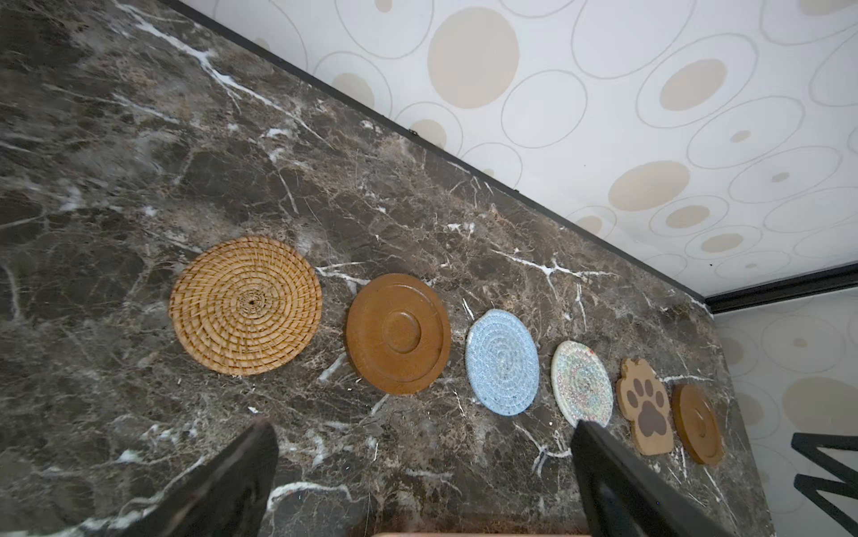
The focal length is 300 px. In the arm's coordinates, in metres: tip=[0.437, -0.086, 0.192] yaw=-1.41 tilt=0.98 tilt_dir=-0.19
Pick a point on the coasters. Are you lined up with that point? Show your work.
Coasters: pixel (502, 361)
Going straight down, the gripper lands at: (316, 427)
Error right in the image ≈ 0.192 m
Error up in the image ≈ 0.058 m
Image right, in the arm's axes = (cos(yaw), sin(yaw)) = (cos(-1.41), sin(-1.41)) = (0.160, -0.987)
Image up, in the arm's axes = (-sin(yaw), cos(yaw)) = (0.987, 0.160)
Move = error right × image right + error up × image up = 0.192 × (0.160, -0.987) + 0.058 × (0.987, 0.160) = (0.088, -0.180) m
Target = tip + move = (0.437, -0.086) + (0.088, -0.180) = (0.525, -0.266) m
Distance to move = √(0.088² + (-0.180)²) = 0.200 m
Lined up (within 0.02 m)? 0.200 ≥ 0.02, so no
